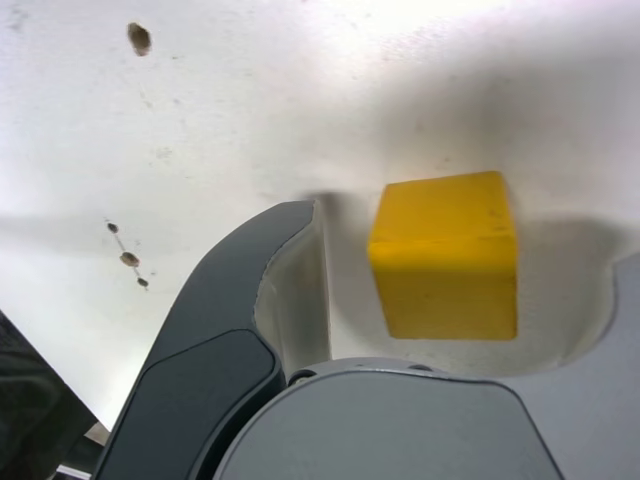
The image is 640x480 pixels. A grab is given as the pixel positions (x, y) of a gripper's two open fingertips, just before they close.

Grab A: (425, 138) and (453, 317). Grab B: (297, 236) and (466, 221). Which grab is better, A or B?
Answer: A

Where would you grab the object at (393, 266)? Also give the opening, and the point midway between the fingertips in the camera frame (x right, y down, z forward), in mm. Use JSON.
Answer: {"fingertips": [[357, 244], [546, 235]], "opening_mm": 64, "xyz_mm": [45, 0, 139]}

